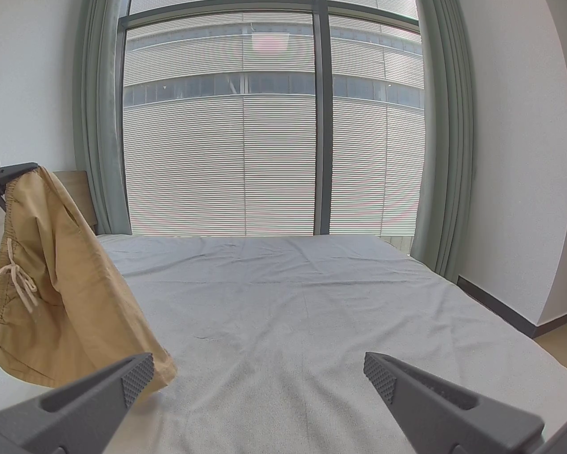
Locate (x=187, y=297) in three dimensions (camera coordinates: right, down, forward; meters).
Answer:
(-0.309, 0.228, 0.690)

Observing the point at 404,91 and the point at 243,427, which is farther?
the point at 404,91

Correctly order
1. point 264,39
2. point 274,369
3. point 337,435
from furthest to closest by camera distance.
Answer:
point 264,39 > point 274,369 > point 337,435

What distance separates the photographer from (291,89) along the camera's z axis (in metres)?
1.449

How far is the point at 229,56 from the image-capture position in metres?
1.357

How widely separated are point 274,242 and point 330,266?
439 millimetres

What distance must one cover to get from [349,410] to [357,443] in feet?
0.208

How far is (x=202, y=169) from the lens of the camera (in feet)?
4.870

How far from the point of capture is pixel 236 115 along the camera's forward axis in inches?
56.93

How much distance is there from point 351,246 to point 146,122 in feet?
5.185

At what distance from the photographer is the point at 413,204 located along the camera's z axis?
60.73 inches

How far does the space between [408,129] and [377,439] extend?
1.701 m

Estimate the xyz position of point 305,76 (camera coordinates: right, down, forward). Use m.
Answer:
(0.171, -1.035, 1.441)

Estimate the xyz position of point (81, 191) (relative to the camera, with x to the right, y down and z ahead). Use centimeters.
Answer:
(-134.4, -26.1, 119.2)

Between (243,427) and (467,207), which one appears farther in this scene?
(467,207)

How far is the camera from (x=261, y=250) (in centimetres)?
118.0

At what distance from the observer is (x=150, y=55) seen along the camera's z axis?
4.225 feet

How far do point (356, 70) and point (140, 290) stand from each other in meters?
1.749

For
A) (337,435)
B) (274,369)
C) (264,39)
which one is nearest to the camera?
(337,435)

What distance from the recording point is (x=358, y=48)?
1338 millimetres

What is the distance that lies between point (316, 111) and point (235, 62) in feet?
2.135

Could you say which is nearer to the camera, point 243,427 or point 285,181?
point 243,427

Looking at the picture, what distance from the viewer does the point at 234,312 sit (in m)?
0.621
